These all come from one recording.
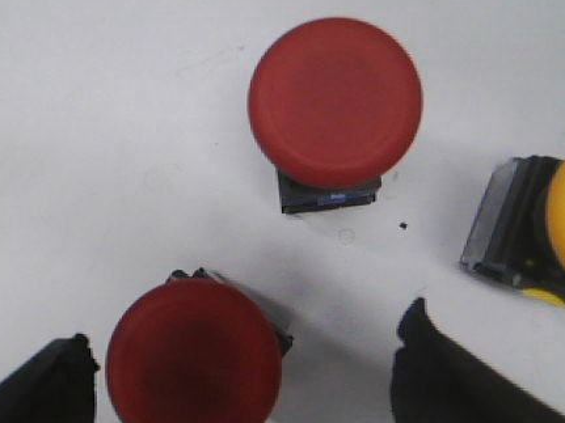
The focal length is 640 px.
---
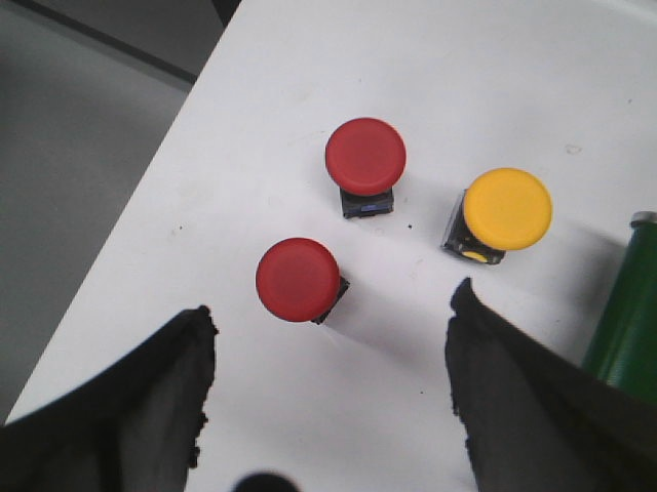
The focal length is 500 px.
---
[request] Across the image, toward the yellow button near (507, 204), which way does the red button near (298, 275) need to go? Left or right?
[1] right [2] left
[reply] [1] right
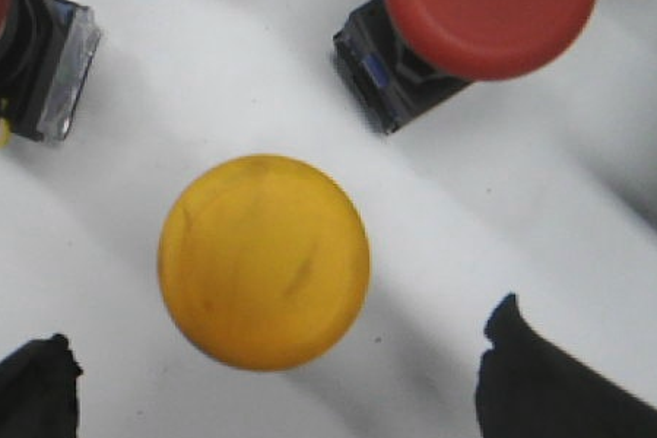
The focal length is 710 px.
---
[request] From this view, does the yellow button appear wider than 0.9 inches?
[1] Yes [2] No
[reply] [1] Yes
